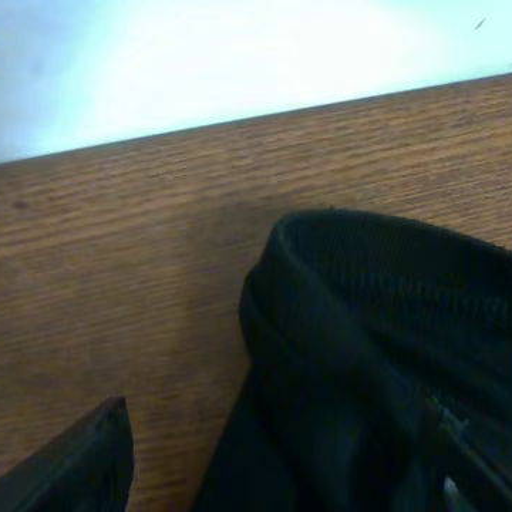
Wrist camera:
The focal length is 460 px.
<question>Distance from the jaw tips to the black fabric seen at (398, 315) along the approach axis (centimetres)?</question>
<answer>About 2.8 cm, forward only.</answer>
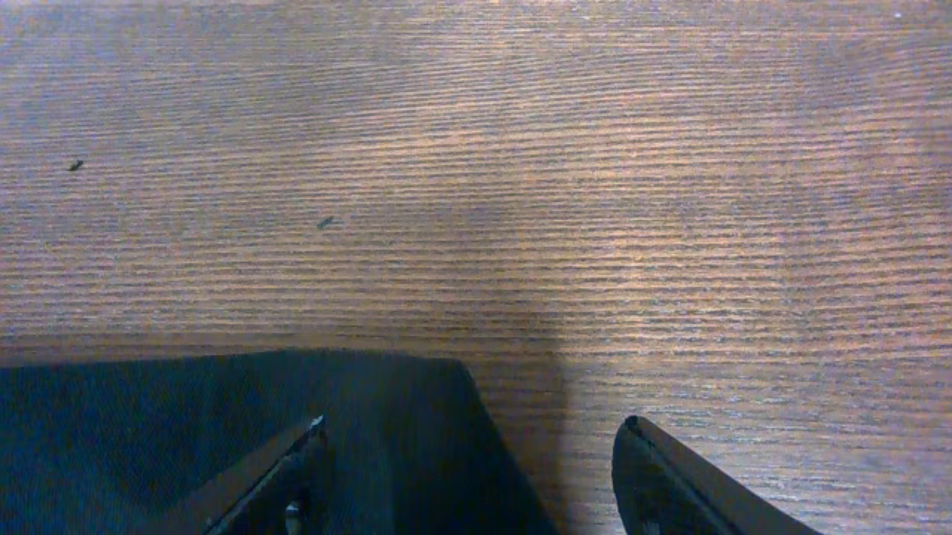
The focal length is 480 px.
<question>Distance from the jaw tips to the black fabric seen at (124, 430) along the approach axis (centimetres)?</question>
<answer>About 2.0 cm, forward only.</answer>
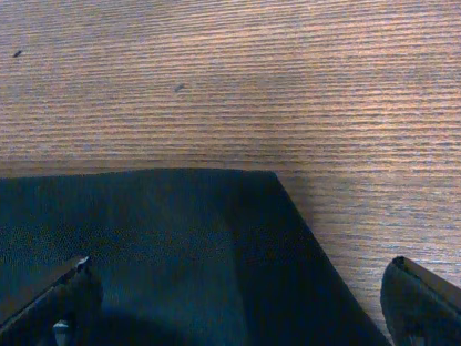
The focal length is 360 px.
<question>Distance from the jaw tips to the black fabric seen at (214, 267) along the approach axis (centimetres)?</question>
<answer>About 2.8 cm, forward only.</answer>
